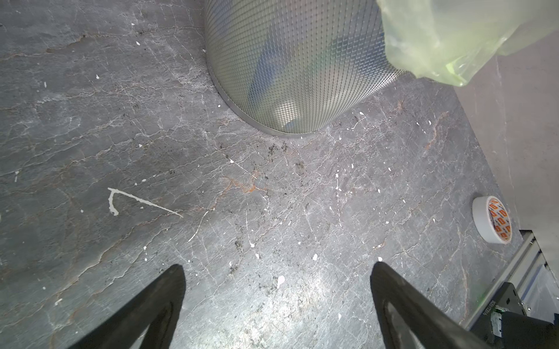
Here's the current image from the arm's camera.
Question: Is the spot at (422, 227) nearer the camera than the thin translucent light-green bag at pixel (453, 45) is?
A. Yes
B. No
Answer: B

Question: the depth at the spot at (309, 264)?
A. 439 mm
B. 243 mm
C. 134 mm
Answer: B

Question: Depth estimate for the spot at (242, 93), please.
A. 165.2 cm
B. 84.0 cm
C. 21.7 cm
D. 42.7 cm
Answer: C

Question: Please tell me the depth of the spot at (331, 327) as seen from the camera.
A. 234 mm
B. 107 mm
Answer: A

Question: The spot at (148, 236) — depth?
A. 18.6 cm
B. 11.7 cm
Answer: A

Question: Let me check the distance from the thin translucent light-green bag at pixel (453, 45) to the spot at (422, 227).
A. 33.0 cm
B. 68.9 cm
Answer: A

